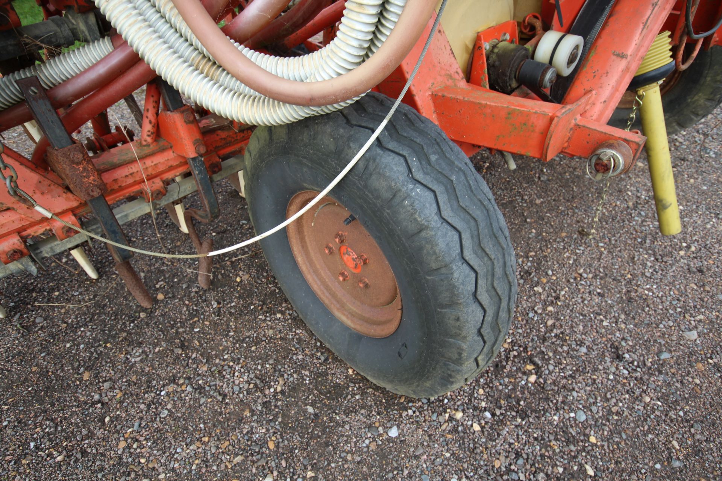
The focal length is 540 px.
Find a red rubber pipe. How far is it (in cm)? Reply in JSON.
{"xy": [99, 102], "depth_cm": 106.2}
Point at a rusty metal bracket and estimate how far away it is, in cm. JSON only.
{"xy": [81, 180], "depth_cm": 104.8}
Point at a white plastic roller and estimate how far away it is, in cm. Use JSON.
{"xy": [559, 51], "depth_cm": 114.9}
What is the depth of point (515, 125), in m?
1.029
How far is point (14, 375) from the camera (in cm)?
131.8
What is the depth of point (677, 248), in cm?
159.3
